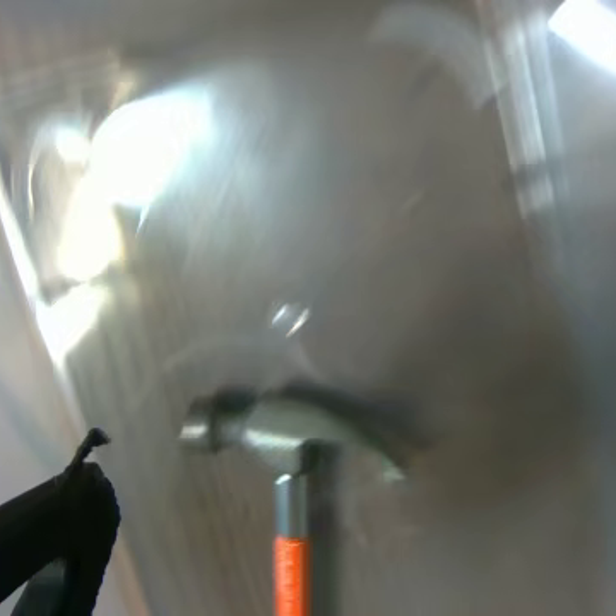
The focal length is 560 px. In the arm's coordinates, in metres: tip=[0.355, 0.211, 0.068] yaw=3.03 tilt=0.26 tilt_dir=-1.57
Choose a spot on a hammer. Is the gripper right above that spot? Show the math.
Hammer: pixel (269, 421)
Where the gripper would land: (385, 376)
Offset right in the picture: about -0.037 m
Offset up in the picture: about -0.016 m
Picture right, in the arm's axes = (cos(yaw), sin(yaw)) = (cos(3.03), sin(3.03)) = (-0.994, 0.111)
Picture up, in the arm's axes = (-sin(yaw), cos(yaw)) = (-0.111, -0.994)
Move = offset right * picture right + offset up * picture up = -0.037 * (-0.994, 0.111) + (-0.016) * (-0.111, -0.994) = (0.039, 0.012) m
New position = tip + move = (0.355, 0.211) + (0.039, 0.012) = (0.394, 0.223) m
Distance to move = sqrt(0.039^2 + 0.012^2) = 0.041 m
Lined up (within 0.02 m)? 0.041 >= 0.02, so no
